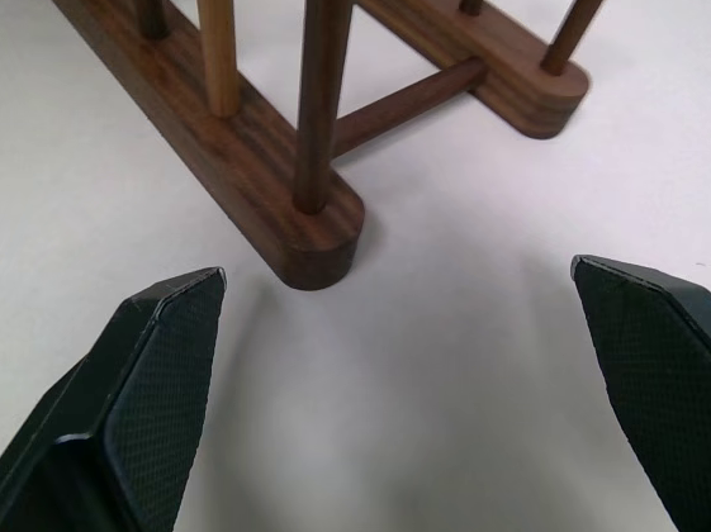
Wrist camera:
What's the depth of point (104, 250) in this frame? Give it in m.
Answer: 0.121 m.
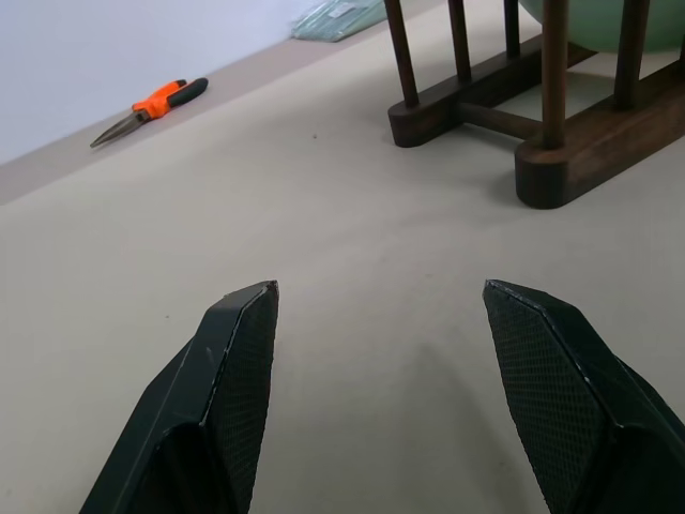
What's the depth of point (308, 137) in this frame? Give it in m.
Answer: 0.277 m.
